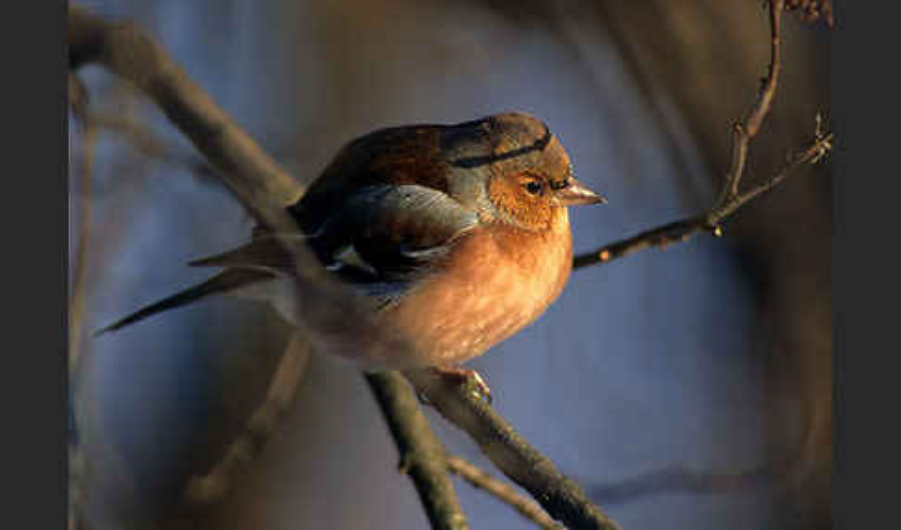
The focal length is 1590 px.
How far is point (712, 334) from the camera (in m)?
0.415
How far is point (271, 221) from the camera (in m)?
0.421
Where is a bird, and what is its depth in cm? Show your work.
Position in the image: (425, 238)
Endpoints: (102, 330), (603, 197)
Span in pixels = √((603 - 102)² + (330 - 197)²) = 518 px
Real span ≈ 13.5 cm
Distance = focal length · real span / span in pixels = 1590 · 13.5 / 518 = 41.4 cm
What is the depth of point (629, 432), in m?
0.403
